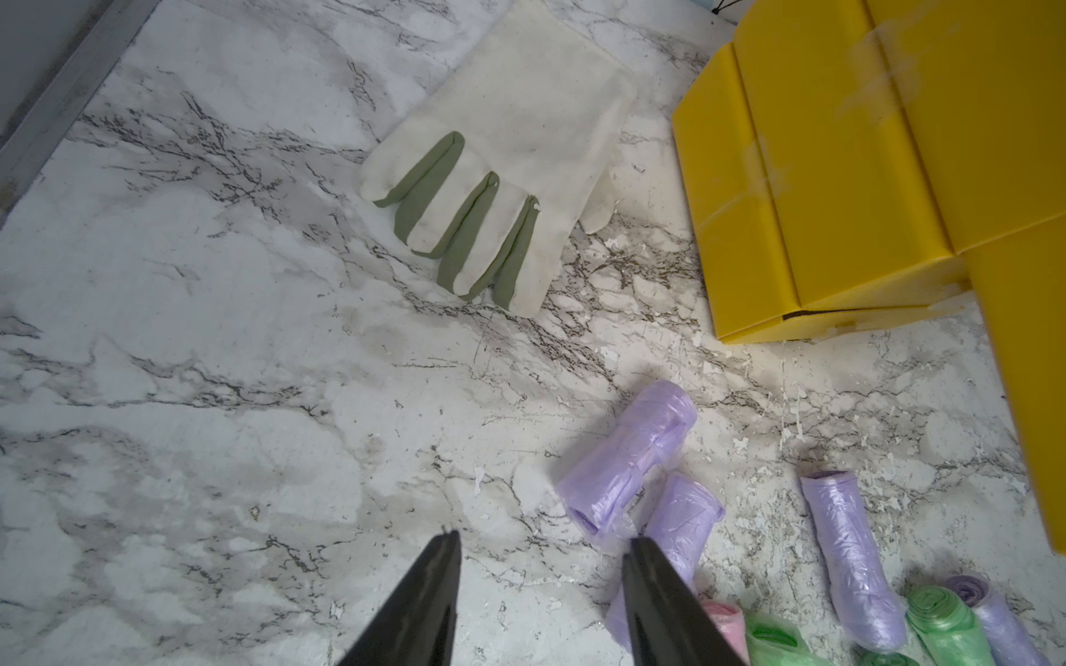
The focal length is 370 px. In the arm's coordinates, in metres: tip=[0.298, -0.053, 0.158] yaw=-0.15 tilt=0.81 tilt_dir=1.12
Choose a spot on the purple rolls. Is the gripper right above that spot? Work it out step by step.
Purple rolls: pixel (629, 462)
Spot straight below the gripper: (469, 498)
Offset right in the picture ≈ 0.090 m
Offset up in the picture ≈ 0.020 m
Picture right, in the arm's axes = (cos(yaw), sin(yaw)) = (cos(-0.15), sin(-0.15)) = (0.989, -0.149)
Picture up, in the arm's axes = (-sin(yaw), cos(yaw)) = (0.149, 0.989)
Move = offset right × picture right + offset up × picture up = 0.090 × (0.989, -0.149) + 0.020 × (0.149, 0.989) = (0.092, 0.006) m
New position = tip + move = (0.298, -0.053) + (0.092, 0.006) = (0.390, -0.047) m
Distance to move = √(0.092² + 0.006²) = 0.092 m
Lined up (within 0.02 m)? 0.092 ≥ 0.02, so no
